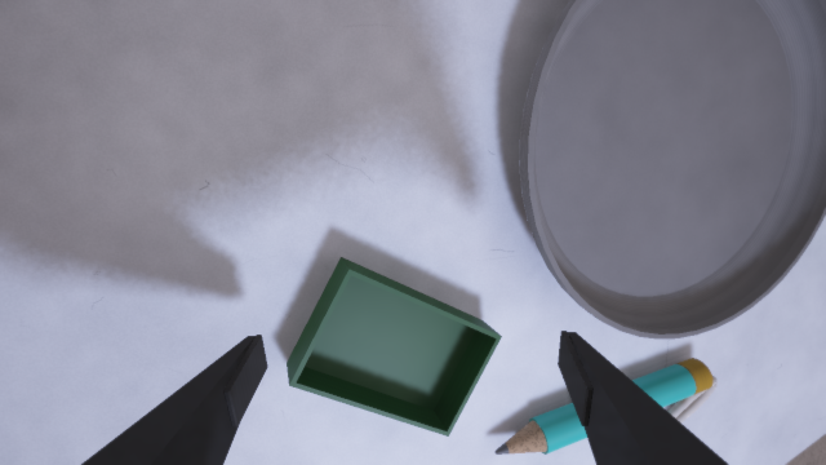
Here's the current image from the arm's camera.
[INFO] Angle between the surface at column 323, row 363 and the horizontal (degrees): 1°
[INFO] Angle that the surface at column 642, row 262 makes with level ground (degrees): 0°
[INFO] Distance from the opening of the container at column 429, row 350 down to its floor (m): 0.018 m
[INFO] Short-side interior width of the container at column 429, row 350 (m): 0.049 m
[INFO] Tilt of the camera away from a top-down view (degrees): 21°
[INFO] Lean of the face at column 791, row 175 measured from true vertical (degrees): 57°
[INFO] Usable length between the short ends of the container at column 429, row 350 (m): 0.075 m
